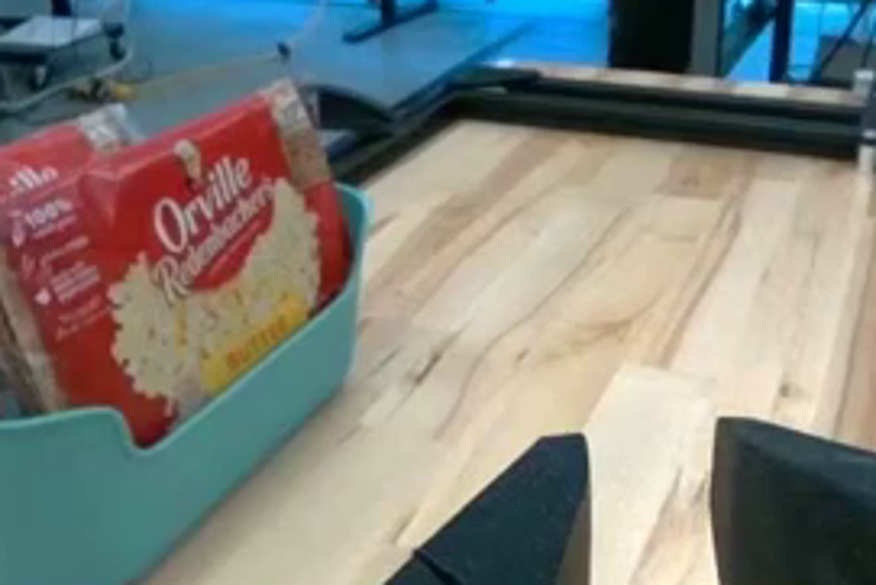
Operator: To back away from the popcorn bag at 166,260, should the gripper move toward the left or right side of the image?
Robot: right
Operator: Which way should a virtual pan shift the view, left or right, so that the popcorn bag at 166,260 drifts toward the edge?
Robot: right
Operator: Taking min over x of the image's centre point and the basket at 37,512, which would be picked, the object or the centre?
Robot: the object
